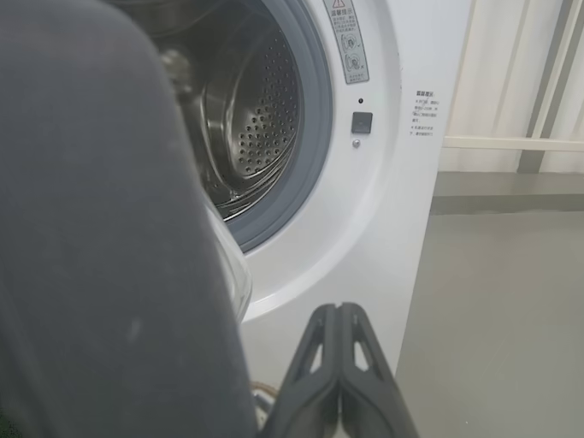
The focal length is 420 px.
**How far apart, point to point, are the point at (433,415) and the point at (278,241) in m?**
0.413 meters

**camera to the point at (564,252) distance pls
Report lengths in m.**
1.164 meters

**Tell me the distance from the camera to the point at (363,228). Report lengths in m.**
0.487 meters

**Depth to the point at (522,103), please. Report lengths in m.**
1.413 meters

**nearer the camera? the point at (519,347) or the point at (324,281)**
The point at (324,281)

**Along the viewing direction, how far away is the point at (433,415) in m?**
0.653 meters

